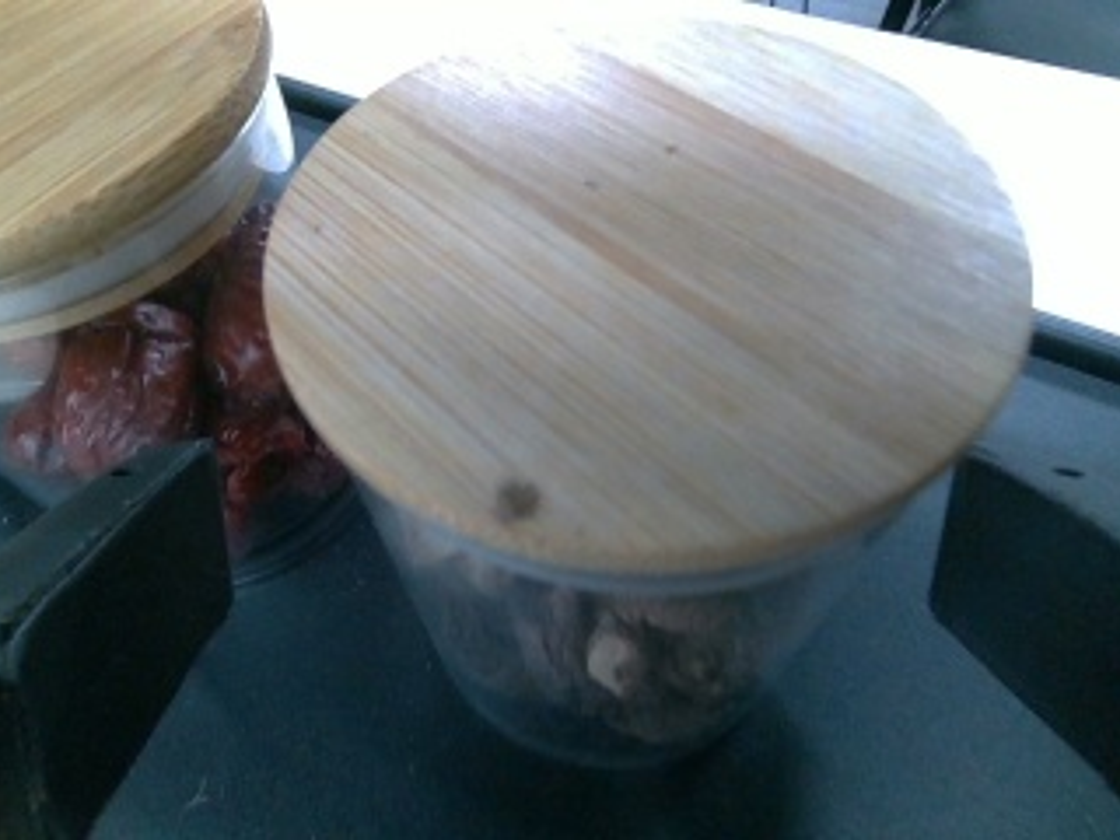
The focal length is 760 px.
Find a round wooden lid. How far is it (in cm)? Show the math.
Position in the image: (649, 306)
Opposite edges: (267, 297), (1027, 297)
Apparent size = 1027 - 267 = 760 px
Physical size ≈ 6.4 cm
Distance from the camera = focal length * physical size / apparent size = 760 * 6.4 / 760 = 6.4 cm
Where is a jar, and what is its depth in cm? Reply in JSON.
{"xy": [33, 148], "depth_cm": 8.0}
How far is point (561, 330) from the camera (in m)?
0.063
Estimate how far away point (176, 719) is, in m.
0.131
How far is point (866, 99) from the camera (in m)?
0.077
